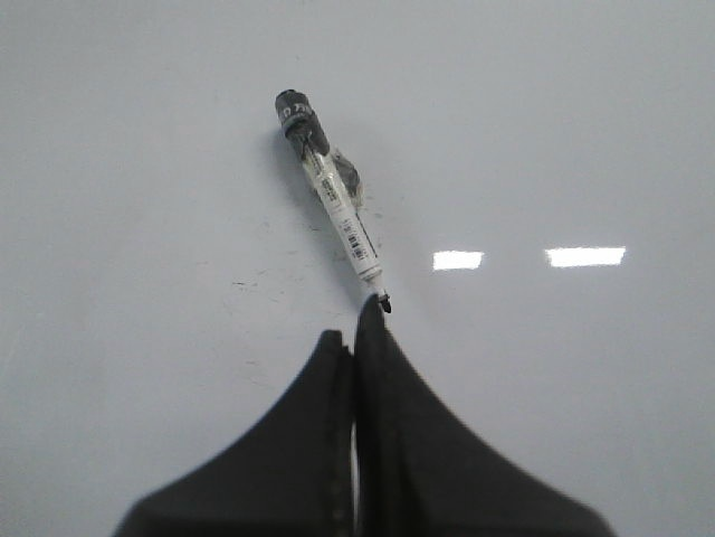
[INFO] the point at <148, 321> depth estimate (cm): 32.9
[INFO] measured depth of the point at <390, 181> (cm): 33.1
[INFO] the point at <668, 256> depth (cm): 31.7
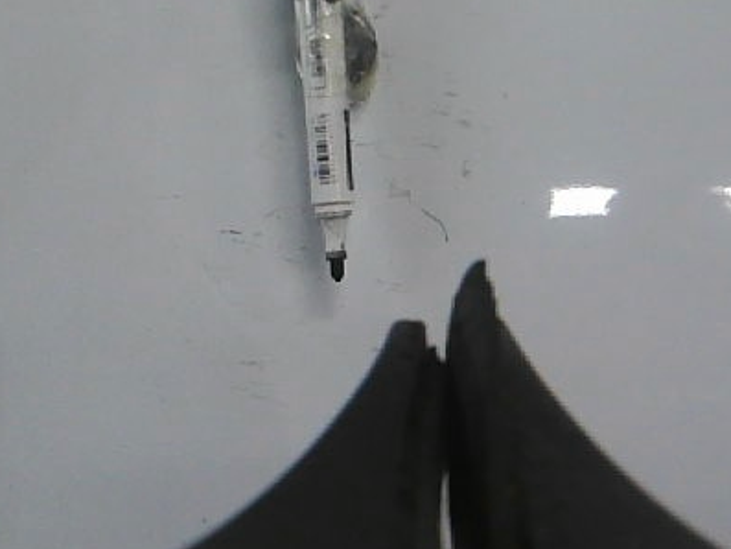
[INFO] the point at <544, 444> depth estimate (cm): 8.8
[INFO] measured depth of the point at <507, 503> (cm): 8.0
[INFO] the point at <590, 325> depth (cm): 31.6
